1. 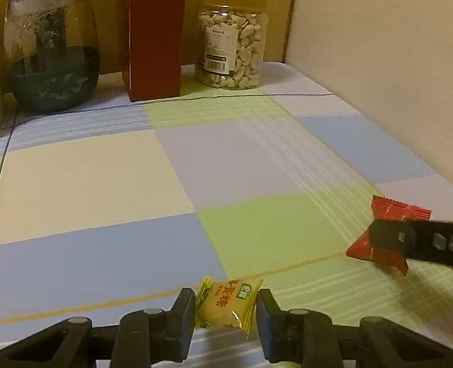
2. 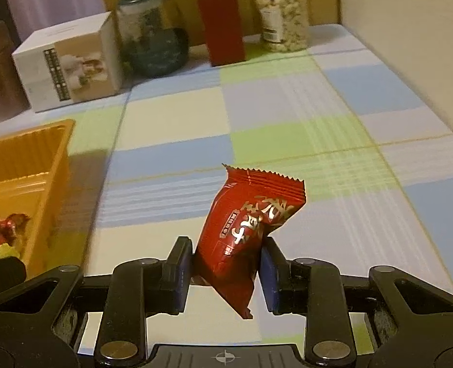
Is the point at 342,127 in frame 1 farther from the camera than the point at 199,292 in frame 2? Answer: Yes
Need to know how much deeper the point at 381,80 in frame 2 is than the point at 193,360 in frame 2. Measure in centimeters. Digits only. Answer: 47.2
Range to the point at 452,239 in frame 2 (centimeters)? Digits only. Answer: 29.7
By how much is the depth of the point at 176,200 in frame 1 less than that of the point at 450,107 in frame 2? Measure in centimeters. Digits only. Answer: 14.0
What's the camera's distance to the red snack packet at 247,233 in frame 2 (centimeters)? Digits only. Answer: 12.5
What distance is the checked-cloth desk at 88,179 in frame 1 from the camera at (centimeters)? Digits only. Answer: 28.7
